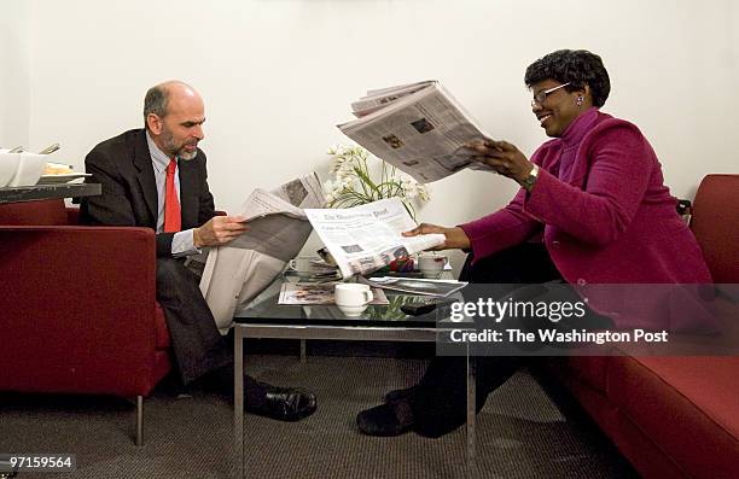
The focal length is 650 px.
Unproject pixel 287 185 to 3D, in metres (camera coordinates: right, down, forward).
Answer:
(-0.25, -0.16, 1.97)

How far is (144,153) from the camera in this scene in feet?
7.24

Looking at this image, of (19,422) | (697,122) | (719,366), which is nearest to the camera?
(719,366)

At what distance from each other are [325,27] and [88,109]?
1.04 metres

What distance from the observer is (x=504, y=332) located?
1.71 metres

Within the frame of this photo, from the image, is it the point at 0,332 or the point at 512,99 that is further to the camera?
the point at 512,99

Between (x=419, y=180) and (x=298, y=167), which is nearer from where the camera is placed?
(x=419, y=180)

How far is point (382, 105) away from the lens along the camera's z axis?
1.54m

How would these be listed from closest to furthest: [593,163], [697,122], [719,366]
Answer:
[719,366] → [593,163] → [697,122]

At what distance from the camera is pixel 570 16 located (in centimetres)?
260

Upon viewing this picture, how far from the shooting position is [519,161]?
1.47 metres

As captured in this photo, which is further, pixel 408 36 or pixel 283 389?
pixel 408 36

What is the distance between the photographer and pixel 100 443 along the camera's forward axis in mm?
1838

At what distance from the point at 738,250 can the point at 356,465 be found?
139 cm

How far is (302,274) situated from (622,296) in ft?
3.08

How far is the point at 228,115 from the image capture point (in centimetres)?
270

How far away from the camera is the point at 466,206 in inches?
106

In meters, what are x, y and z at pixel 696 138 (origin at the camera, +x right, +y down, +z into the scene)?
(1.31, -0.41, 2.62)

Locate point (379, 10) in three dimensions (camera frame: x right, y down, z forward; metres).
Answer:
(0.04, -0.93, 2.64)

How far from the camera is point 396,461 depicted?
5.76 feet

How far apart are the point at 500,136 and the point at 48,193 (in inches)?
70.3

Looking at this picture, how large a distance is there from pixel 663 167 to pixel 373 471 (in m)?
1.76

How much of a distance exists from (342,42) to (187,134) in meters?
0.79
